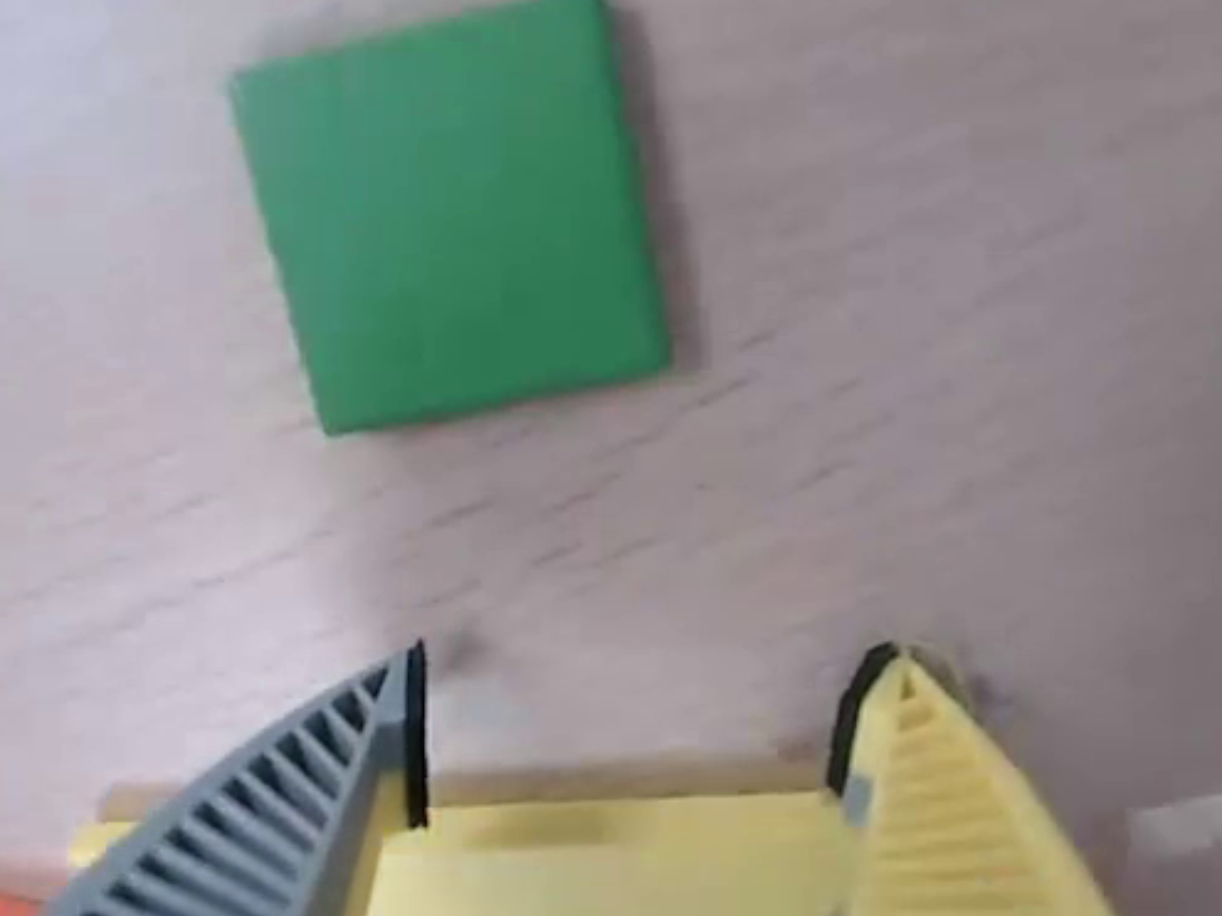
1. What's the grasp width for the green square seen at [443, 166]?
35 mm
2. i need the depth for the green square seen at [443, 166]
104 mm
